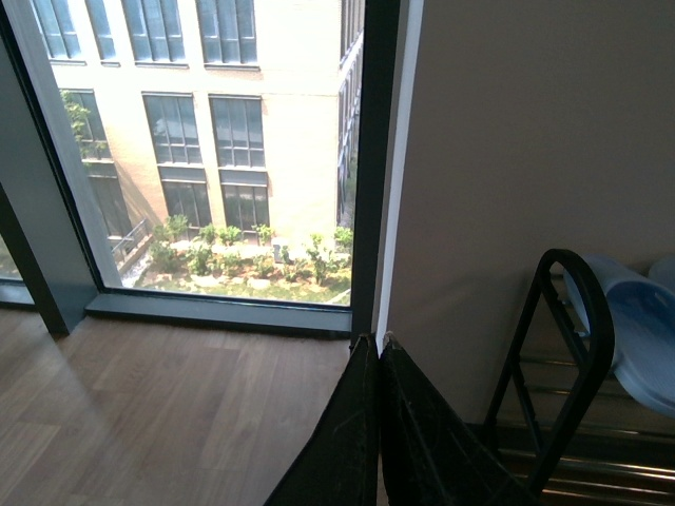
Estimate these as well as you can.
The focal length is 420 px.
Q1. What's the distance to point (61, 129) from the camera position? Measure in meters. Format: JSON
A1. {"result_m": 1.013}

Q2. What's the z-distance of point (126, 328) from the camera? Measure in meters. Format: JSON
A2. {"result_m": 1.195}

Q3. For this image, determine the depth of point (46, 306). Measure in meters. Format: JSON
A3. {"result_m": 1.122}

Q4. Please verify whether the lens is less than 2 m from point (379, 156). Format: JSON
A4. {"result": true}

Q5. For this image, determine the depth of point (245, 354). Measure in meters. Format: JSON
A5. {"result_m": 1.110}

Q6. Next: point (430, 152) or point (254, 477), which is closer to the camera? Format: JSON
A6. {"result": "point (430, 152)"}

